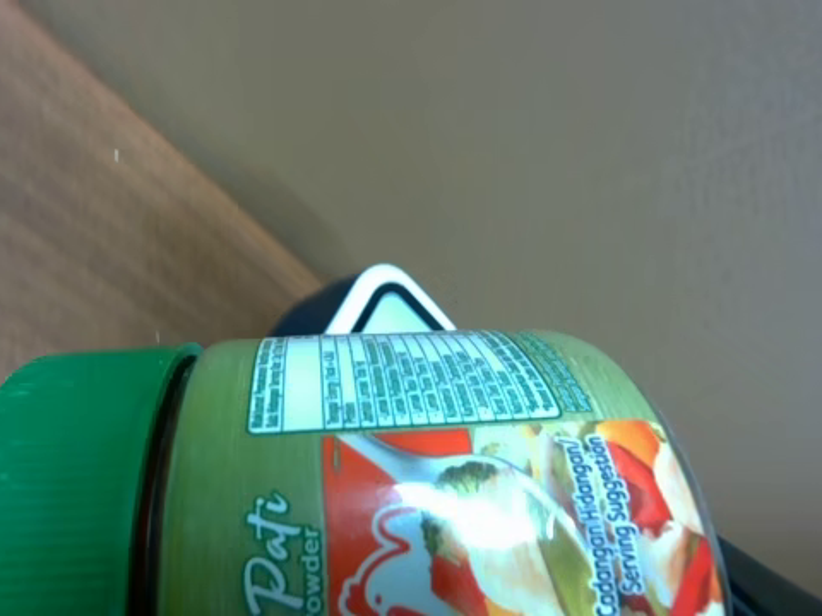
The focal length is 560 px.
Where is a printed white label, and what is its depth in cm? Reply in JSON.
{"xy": [357, 382], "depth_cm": 7.3}
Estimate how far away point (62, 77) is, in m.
0.27
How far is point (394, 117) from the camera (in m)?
0.28
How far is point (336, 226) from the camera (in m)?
0.34
